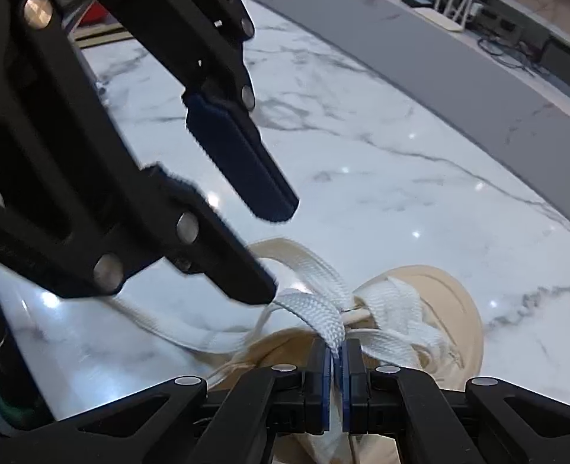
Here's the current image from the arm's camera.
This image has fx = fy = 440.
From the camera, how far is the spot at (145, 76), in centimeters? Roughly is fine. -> 48 cm
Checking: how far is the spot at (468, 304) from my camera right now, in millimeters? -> 264 mm
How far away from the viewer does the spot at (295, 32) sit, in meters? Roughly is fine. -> 0.70 m
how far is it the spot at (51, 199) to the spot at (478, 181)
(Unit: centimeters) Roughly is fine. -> 51 cm
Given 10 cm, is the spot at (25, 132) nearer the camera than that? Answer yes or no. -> yes
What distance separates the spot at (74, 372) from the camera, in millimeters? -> 235 mm
